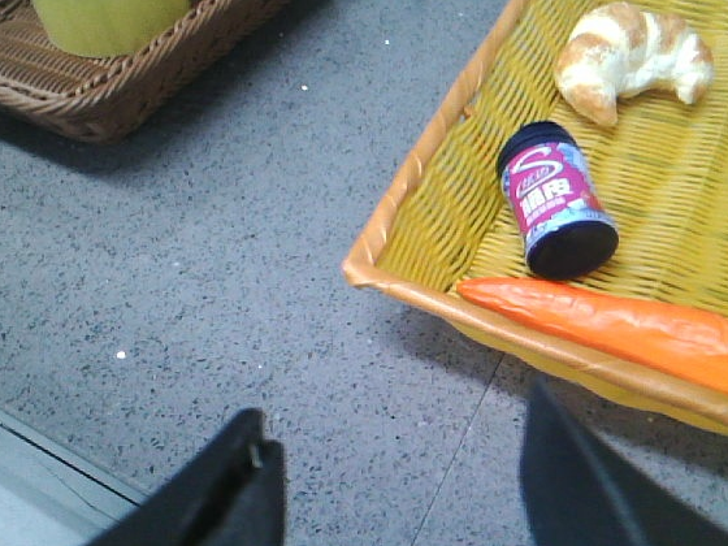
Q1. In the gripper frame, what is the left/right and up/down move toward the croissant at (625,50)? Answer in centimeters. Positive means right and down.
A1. 14.8, -6.1

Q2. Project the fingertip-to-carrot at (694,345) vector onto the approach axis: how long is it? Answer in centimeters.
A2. 15.5

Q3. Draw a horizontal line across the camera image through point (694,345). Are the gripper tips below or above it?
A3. below

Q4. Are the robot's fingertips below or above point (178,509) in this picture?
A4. above

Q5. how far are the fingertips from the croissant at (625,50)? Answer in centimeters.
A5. 37.5

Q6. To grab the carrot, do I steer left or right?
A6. right

